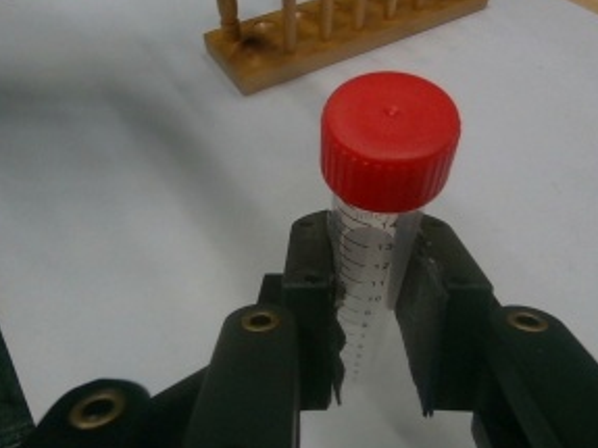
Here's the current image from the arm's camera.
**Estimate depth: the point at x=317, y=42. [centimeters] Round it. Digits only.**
34

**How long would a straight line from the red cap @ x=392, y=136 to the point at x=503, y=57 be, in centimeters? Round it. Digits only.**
34

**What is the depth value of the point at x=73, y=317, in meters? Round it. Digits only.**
0.23

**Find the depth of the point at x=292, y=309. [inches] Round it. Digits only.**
3

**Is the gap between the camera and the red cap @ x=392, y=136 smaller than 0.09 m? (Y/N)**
Y

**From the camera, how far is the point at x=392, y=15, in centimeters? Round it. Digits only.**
35

